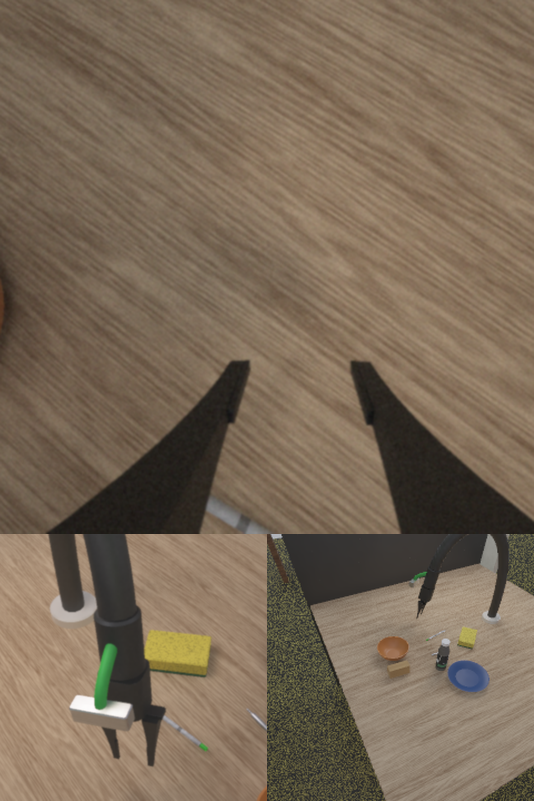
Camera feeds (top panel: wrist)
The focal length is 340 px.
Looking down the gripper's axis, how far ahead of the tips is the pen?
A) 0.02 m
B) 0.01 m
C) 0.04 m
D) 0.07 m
C) 0.04 m
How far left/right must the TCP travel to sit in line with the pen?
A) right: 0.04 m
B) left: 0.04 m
B) left: 0.04 m
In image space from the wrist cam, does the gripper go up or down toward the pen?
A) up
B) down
B) down
